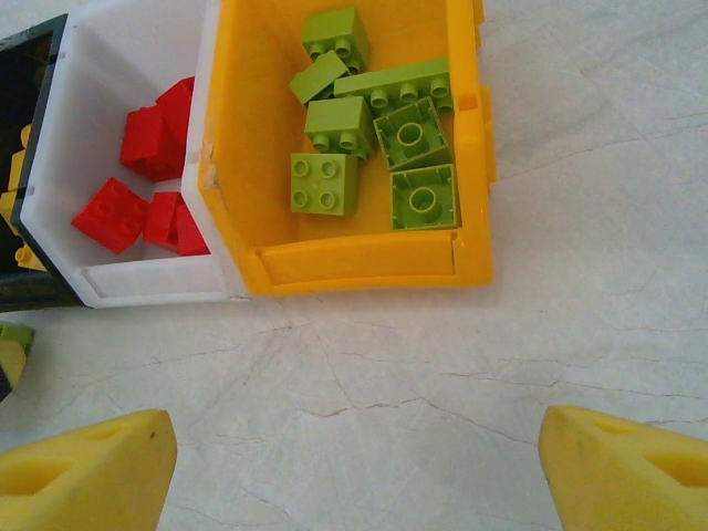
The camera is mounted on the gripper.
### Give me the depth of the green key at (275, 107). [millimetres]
I can't tell, because I don't see any green key.

### Give the pixel coordinates of the white bin.
(138, 285)

### How far are point (477, 396) and point (246, 437) from each other? [millimetres]
About 128 mm.

